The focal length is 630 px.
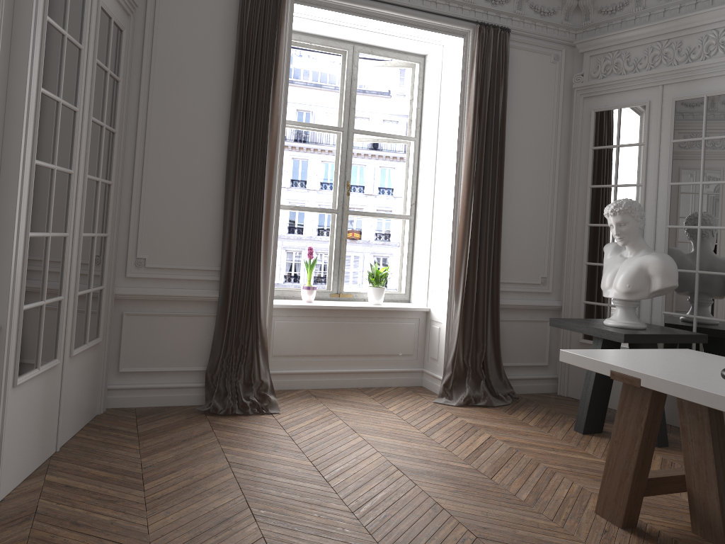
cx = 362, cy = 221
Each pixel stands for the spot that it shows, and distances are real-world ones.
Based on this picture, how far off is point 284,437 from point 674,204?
3.39m

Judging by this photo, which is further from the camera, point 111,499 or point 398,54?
point 398,54

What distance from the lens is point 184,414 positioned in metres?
4.20

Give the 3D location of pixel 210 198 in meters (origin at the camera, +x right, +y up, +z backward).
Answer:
(-1.10, 0.16, -4.51)

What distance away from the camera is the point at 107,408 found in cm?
422

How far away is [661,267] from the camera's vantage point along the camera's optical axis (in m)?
4.26

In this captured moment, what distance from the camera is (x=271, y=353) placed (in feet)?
16.5

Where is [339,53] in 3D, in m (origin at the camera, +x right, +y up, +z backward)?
(-0.21, 1.54, -5.74)

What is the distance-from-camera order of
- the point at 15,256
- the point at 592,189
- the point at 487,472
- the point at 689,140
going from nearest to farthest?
1. the point at 15,256
2. the point at 487,472
3. the point at 689,140
4. the point at 592,189

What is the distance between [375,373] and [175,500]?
8.73 feet

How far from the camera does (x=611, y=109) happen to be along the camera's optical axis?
5.31m

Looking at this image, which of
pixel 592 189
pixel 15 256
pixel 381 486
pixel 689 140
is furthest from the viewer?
pixel 592 189

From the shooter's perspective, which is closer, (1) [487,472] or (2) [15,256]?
(2) [15,256]

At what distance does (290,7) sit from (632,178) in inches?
120

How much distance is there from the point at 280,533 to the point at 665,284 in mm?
3023

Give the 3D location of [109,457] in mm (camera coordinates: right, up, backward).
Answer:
(-1353, -1261, -3345)

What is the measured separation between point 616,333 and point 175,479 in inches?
112

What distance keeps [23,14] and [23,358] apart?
1.54 meters

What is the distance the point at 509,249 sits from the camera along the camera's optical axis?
5.45 meters

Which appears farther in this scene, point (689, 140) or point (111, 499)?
point (689, 140)

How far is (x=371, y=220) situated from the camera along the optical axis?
8.67m

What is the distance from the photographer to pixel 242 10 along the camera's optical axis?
4514 millimetres

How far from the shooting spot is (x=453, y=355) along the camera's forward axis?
504cm
